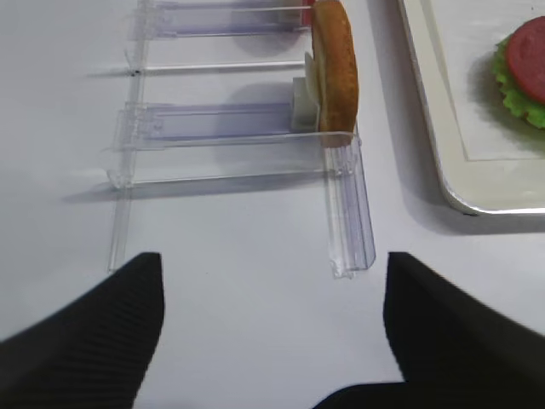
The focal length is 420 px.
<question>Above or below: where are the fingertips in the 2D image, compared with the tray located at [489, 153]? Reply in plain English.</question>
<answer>In the 2D image, the fingertips are below the tray located at [489, 153].</answer>
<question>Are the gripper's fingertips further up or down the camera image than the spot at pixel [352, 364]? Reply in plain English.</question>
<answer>The gripper's fingertips are further up in the camera image.</answer>
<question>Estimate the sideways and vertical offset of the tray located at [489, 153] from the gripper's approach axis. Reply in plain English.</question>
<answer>It's 16.7 cm to the right and 2.5 cm down.</answer>
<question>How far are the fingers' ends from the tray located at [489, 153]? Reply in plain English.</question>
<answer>Around 26.5 cm to the tray located at [489, 153].</answer>
